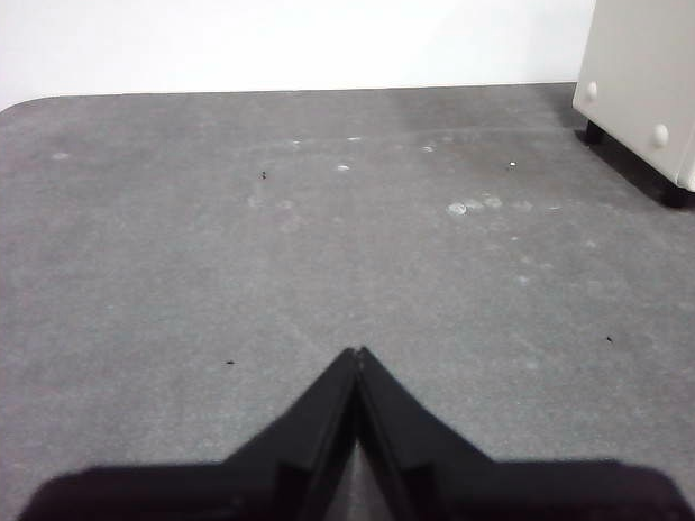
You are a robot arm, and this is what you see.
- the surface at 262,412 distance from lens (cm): 26
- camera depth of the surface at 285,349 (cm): 29
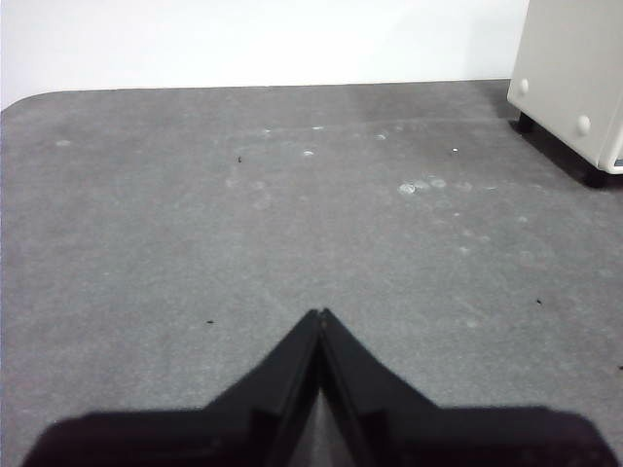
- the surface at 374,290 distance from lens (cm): 31
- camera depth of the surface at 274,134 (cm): 54
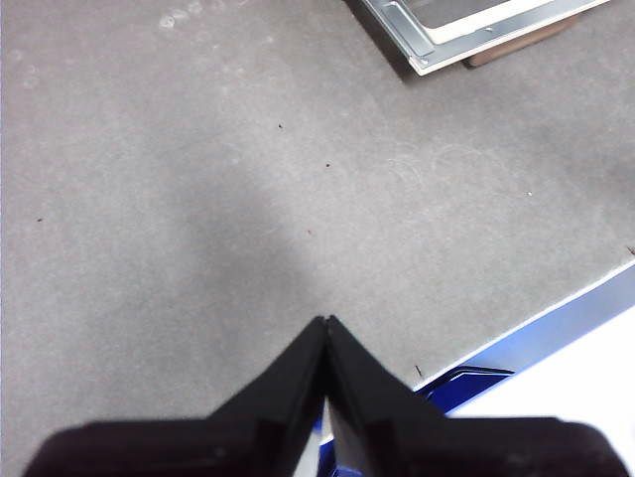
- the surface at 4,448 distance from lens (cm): 31
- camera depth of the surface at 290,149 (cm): 41
